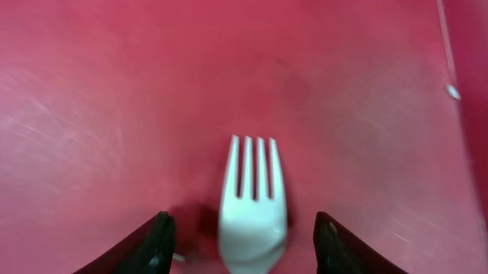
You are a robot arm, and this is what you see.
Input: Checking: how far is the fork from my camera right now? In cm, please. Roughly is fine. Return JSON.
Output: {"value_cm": 9}
